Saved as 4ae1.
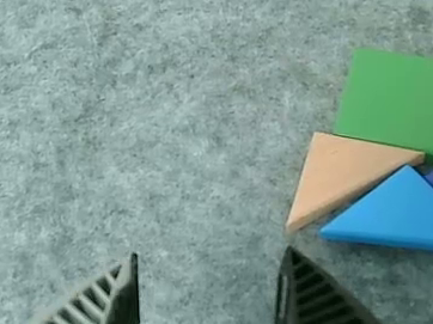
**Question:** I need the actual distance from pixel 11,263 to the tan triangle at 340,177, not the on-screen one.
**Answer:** 11.1 cm

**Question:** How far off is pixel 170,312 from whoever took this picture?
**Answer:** 16.2 cm

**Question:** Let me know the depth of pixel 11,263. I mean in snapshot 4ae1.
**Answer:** 17.9 cm

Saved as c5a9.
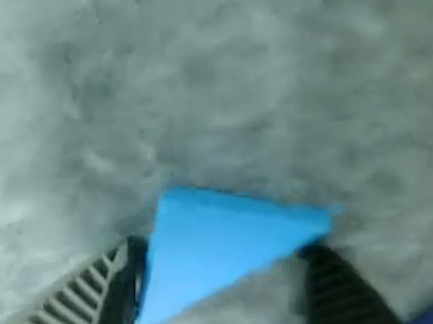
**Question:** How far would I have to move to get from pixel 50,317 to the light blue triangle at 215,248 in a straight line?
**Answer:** 3.6 cm

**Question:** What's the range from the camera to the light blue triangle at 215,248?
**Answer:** 11.4 cm

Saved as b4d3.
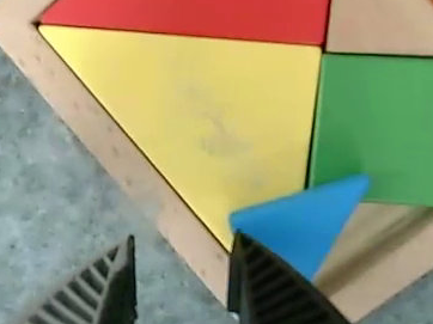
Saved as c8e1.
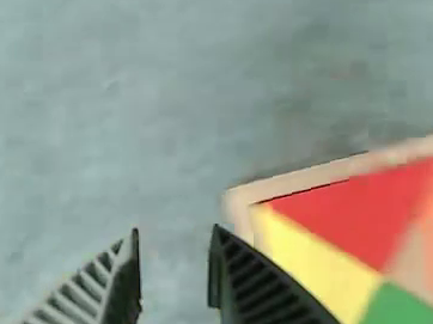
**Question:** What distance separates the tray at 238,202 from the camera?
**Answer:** 25.7 cm

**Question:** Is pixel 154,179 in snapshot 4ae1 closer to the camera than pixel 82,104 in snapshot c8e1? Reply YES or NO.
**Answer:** YES

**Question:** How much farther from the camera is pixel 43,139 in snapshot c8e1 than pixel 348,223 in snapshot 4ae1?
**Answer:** 10.5 cm

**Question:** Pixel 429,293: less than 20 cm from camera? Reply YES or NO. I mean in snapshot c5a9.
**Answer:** YES

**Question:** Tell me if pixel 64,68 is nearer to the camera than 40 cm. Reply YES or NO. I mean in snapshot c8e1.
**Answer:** YES

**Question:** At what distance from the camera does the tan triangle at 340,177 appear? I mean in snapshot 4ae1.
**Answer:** 16.2 cm

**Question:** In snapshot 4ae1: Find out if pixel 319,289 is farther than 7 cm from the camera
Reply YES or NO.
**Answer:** YES

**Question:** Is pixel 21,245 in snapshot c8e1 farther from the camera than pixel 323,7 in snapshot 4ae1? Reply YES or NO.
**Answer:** YES

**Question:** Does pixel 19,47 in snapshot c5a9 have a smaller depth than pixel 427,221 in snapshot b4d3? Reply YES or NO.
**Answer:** YES

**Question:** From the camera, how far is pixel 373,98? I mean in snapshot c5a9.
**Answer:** 10.3 cm

